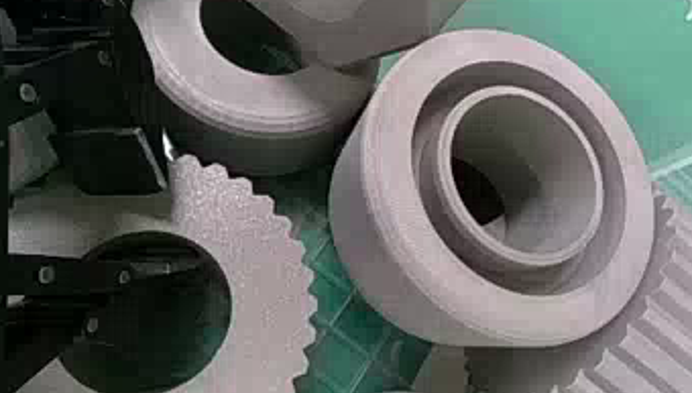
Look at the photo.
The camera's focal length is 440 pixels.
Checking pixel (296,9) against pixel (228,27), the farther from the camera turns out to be pixel (228,27).
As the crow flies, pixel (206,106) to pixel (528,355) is 0.147 m.
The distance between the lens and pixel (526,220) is 0.163 m.
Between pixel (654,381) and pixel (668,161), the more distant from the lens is pixel (668,161).
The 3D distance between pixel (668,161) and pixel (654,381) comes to 0.096 m.
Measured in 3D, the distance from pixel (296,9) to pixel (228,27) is 0.061 m.
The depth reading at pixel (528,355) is 0.152 m.
